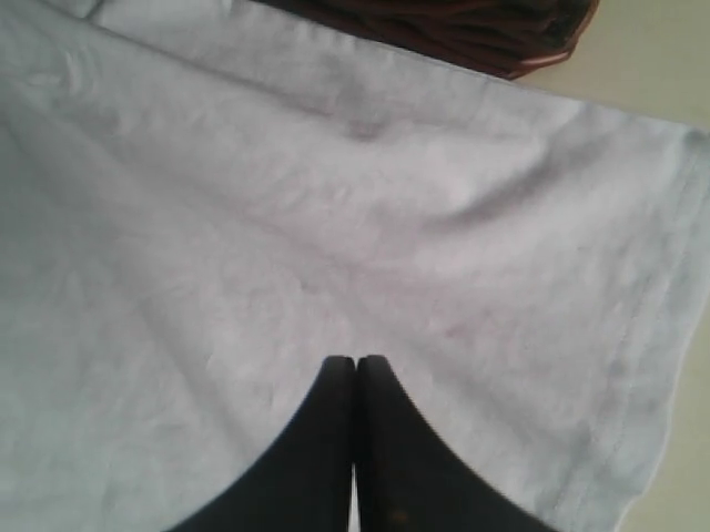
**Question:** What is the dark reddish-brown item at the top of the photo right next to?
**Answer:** It is right next to a pale piece of cloth.

**Question:** Quick one: depth of the point at <29, 397>?
**Answer:** 22.9cm

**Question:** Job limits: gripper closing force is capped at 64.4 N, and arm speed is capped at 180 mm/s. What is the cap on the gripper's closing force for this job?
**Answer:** The gripper's closing force is capped at 64.4 N.

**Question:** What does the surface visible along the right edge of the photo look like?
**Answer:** It is a plain, pale yellowish or beige surface.

**Question:** How much is the distance from the point at <29, 397> to the spot at pixel <466, 28>?
**Answer:** 23.0cm

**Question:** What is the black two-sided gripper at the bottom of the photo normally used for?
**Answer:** It is normally used for grasping and holding objects.

